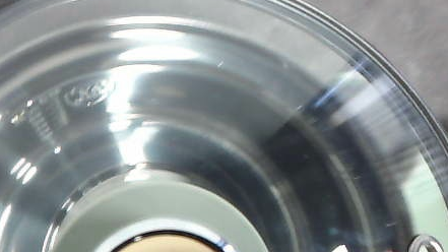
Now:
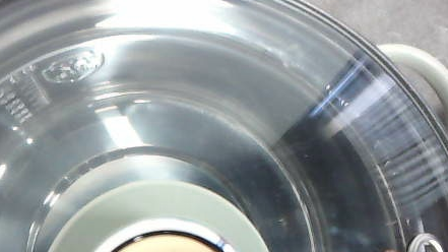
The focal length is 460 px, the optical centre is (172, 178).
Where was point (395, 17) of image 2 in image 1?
hidden
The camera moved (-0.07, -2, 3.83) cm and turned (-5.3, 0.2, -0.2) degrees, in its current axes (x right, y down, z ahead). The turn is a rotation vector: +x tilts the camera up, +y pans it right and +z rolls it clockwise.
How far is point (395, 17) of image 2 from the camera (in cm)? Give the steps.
In image 1: hidden, so can't triangulate
Depth by eye ≈ 34.0 cm
